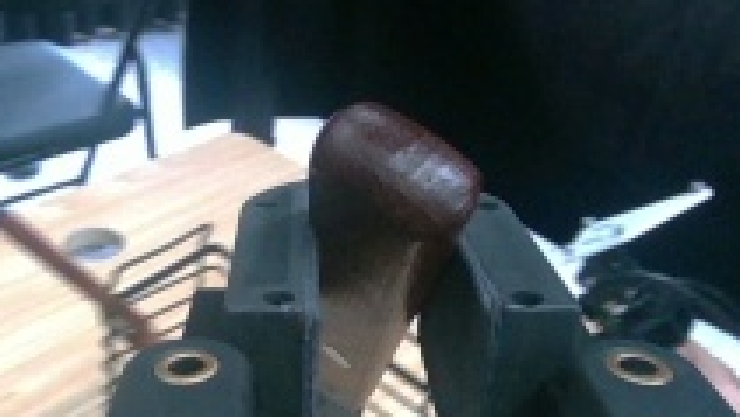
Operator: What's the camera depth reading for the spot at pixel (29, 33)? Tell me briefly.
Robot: Maybe 242 cm.
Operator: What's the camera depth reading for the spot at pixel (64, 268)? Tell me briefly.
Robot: Maybe 35 cm.
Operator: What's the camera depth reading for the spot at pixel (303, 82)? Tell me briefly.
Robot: Maybe 177 cm.
